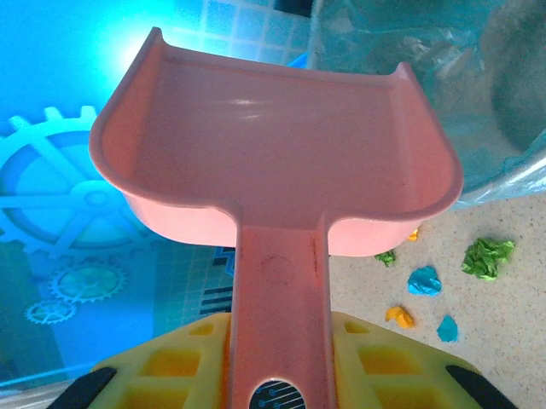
**How far from the camera would you say pixel (347,70) is in centimeters? Roughly is fine.**
33

**How far from the camera would you say the pink dustpan located at (273,145) is in centimeters? Roughly is fine.**
16

**How far from the camera would you say pixel (181,287) is in centimeters? Roughly is fine.**
70

**How far from the camera would you say pixel (351,335) is in centimeters? Roughly is fine.**
8

**How far from the camera would you say pixel (278,290) is in centimeters? Roughly is fine.**
9

**How far from the camera would you say pixel (346,121) is in centimeters? Roughly is fine.**
17

**i need the depth for pixel (140,180)
Answer in centimeters. Roughly is fine.**
14

**Checking: how far is pixel (103,371) from the pink dustpan located at (273,145) in centimeters? Roughly is fine.**
12

